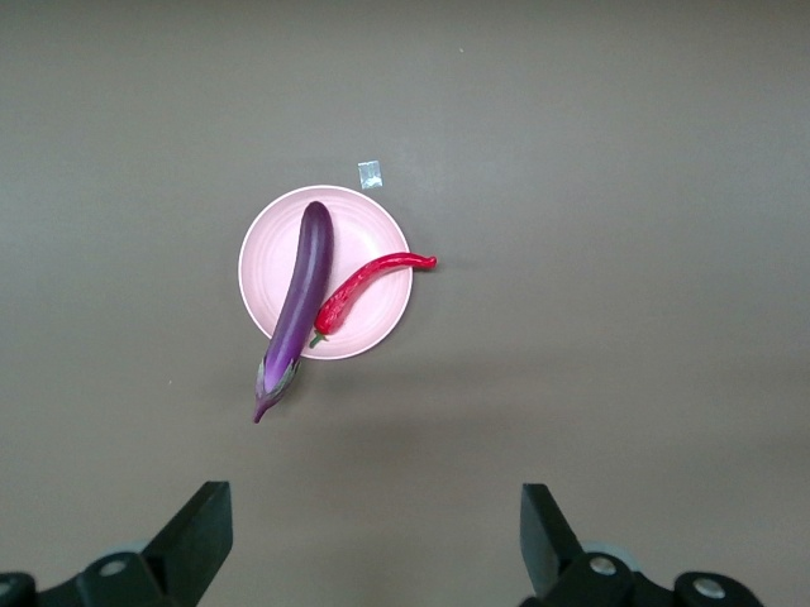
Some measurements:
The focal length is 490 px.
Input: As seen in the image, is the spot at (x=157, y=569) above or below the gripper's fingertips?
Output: below
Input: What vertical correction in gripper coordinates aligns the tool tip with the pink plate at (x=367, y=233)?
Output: 0.114m up
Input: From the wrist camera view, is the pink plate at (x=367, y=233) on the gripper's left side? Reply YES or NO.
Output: YES
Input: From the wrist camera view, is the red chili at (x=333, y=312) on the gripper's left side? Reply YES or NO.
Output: YES
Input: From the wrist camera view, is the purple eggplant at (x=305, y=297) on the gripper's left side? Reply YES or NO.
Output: YES
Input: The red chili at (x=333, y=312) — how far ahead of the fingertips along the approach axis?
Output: about 0.391m
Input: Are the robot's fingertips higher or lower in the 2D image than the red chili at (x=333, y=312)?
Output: lower
